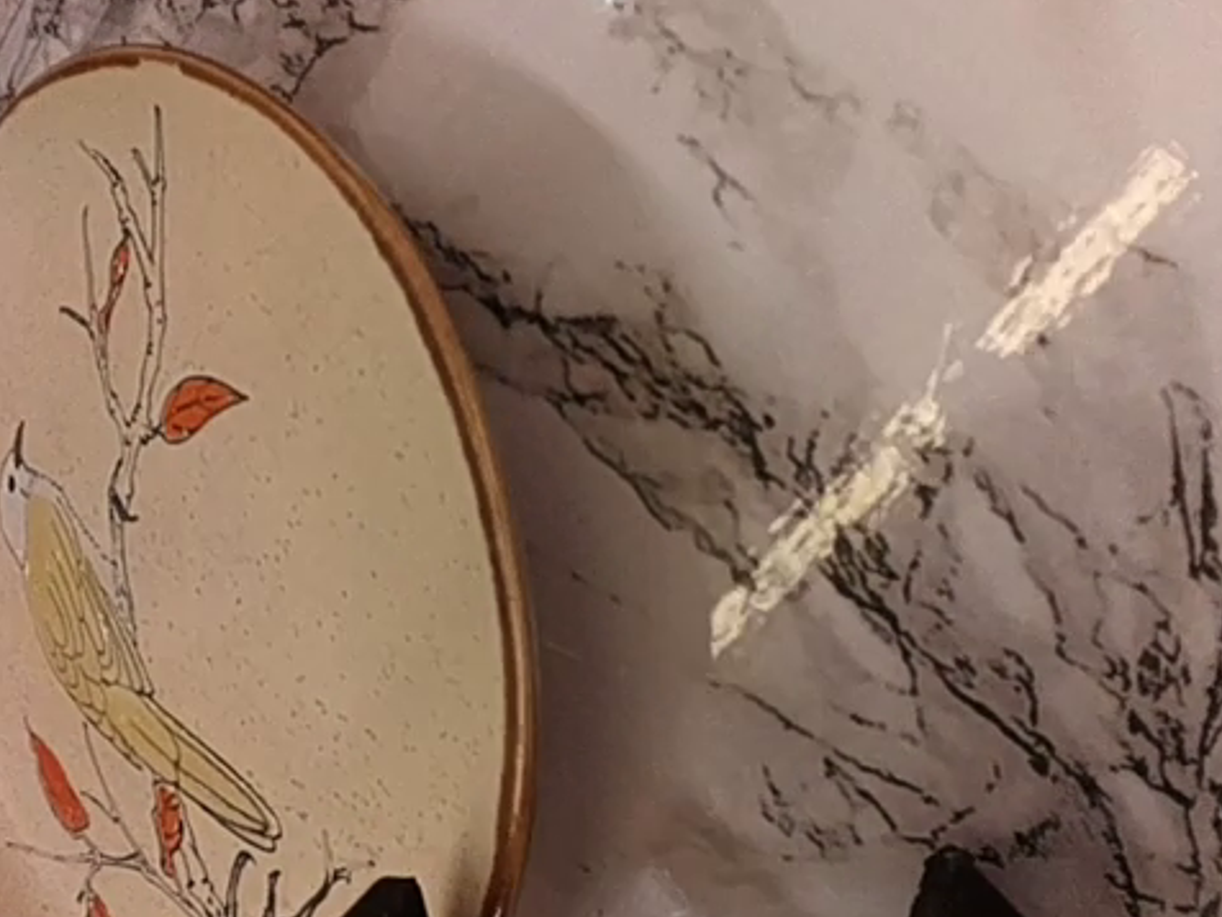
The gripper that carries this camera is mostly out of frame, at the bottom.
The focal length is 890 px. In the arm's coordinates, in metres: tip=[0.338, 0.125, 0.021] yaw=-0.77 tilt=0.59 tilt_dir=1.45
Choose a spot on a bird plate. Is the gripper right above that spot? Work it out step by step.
Bird plate: at (204, 607)
Going straight down, the gripper lands at: (714, 865)
Offset right in the picture ≈ -0.082 m
Offset up in the picture ≈ 0.030 m
Picture right, in the arm's axes = (cos(yaw), sin(yaw)) = (cos(-0.77), sin(-0.77)) = (0.718, -0.696)
Picture up, in the arm's axes = (-sin(yaw), cos(yaw)) = (0.696, 0.718)
Move = offset right × picture right + offset up × picture up = -0.082 × (0.718, -0.696) + 0.030 × (0.696, 0.718) = (-0.038, 0.079) m
New position = tip + move = (0.338, 0.125) + (-0.038, 0.079) = (0.300, 0.204) m
Distance to move = √((-0.038)² + 0.079²) = 0.088 m
Lined up (within 0.02 m)? 0.088 ≥ 0.02, so no
